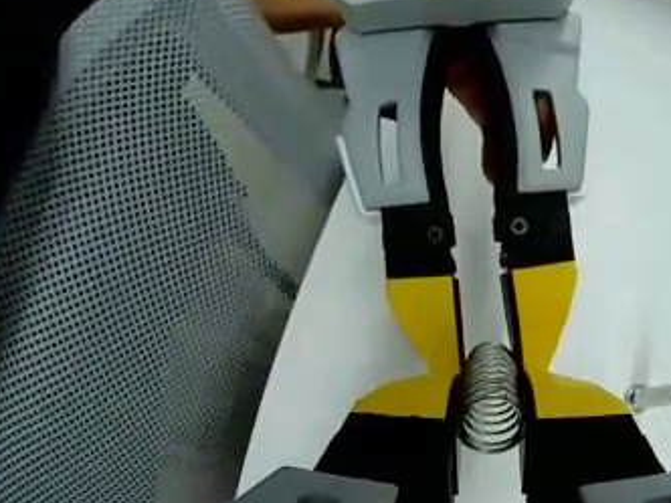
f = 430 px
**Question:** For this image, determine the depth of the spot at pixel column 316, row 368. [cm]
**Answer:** 24.0 centimeters

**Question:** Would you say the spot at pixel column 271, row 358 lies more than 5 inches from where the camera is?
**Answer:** Yes

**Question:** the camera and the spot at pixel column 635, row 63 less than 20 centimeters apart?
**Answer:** No

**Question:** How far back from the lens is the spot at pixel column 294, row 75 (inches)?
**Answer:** 9.5 inches

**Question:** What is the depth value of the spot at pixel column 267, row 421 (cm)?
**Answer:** 23.6 centimeters

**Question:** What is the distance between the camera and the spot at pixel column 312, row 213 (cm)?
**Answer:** 31.3 centimeters

